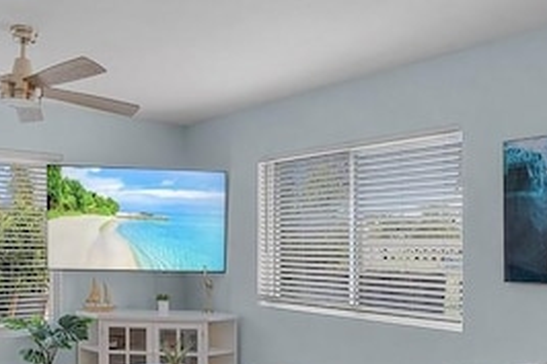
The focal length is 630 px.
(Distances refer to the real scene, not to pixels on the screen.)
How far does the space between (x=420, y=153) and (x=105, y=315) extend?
267 centimetres

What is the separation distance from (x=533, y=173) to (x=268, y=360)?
2.41m

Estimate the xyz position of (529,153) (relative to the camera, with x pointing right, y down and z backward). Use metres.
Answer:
(1.30, -0.12, -3.56)

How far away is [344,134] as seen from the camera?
4.57 meters

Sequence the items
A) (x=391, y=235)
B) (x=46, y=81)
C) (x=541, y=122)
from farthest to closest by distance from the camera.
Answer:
1. (x=391, y=235)
2. (x=541, y=122)
3. (x=46, y=81)

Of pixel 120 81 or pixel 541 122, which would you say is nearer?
pixel 541 122

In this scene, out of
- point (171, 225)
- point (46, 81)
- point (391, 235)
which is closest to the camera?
point (46, 81)

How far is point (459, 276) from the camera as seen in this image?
386 centimetres

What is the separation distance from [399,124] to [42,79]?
2271mm

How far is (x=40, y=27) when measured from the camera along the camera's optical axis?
3.24 m

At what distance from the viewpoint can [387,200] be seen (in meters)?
4.36

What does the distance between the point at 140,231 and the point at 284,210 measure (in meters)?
1.19

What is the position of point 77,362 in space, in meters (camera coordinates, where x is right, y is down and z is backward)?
(-1.68, 1.54, -5.04)

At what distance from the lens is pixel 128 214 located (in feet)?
16.6

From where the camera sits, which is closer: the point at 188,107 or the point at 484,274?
the point at 484,274

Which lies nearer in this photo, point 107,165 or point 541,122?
point 541,122

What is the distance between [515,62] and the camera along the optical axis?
373 centimetres

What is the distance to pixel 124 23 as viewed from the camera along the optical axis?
3.29 metres

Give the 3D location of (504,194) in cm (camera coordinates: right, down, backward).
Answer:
(122, 9, -365)

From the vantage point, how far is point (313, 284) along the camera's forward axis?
475 cm

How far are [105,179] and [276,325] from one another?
71.3 inches

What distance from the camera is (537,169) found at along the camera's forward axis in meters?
3.52

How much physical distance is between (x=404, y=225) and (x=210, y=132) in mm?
2213
